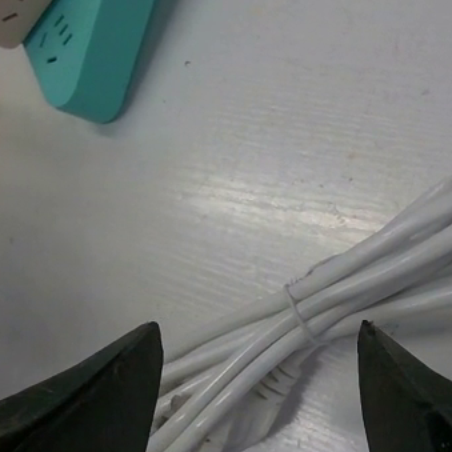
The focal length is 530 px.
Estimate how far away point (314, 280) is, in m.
0.20
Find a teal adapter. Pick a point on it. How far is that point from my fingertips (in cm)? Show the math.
Where the fingertips would meet: at (257, 340), depth ≈ 14.9 cm
Teal adapter: at (83, 47), depth ≈ 25.0 cm
Forward = object depth - fingertip depth = 25.0 - 14.9 = 10.1 cm
Right of the fingertips ≈ -8.7 cm
Down from the fingertips ≈ -12.8 cm
Straight-line distance = √(forward² + right² + down²) = √(10.1² + (-8.7)² + (-12.8)²) = 18.5 cm
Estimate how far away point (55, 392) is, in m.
0.10
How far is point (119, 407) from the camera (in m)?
0.11
